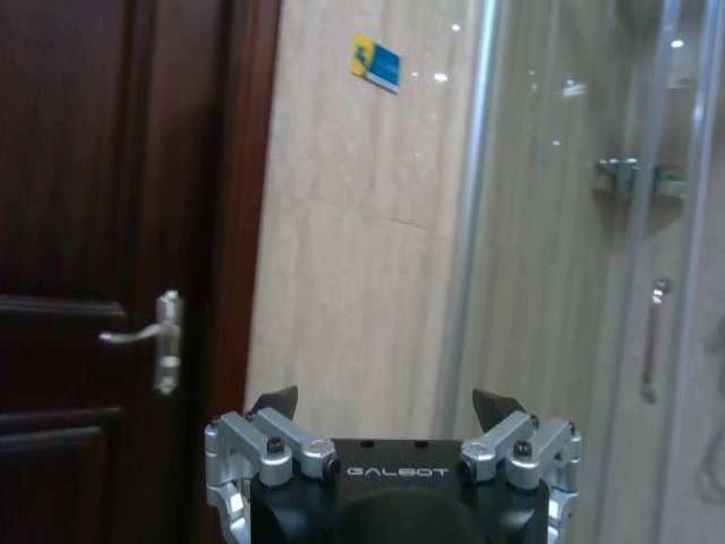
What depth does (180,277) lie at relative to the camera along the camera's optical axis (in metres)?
0.682

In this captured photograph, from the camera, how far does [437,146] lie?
88.2cm

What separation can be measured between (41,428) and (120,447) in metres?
0.114

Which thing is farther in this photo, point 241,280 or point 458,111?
point 458,111

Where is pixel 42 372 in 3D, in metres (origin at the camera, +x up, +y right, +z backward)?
(-0.122, -0.520, -0.583)

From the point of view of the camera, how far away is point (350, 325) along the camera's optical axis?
0.779m

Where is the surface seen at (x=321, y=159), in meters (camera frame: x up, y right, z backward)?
(0.164, -0.093, -0.722)

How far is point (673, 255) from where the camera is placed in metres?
0.618

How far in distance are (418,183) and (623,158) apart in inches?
15.54

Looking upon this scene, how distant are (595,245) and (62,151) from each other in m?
0.923

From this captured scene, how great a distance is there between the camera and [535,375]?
0.754 meters

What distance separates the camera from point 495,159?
0.893 meters

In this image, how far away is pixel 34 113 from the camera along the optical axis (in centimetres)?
56.3

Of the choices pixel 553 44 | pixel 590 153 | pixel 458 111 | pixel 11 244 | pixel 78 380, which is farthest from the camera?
pixel 458 111

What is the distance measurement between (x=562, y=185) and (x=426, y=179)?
0.286 m

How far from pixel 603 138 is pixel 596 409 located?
0.379m

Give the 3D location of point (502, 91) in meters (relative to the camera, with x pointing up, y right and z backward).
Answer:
(0.328, 0.326, -0.899)

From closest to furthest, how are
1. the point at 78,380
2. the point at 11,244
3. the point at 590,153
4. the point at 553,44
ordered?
the point at 11,244 → the point at 78,380 → the point at 590,153 → the point at 553,44

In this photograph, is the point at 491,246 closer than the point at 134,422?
No

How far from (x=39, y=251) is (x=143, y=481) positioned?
1.125ft

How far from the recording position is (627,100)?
675 mm

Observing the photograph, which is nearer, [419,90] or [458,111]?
[419,90]

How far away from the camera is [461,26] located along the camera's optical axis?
90.1cm
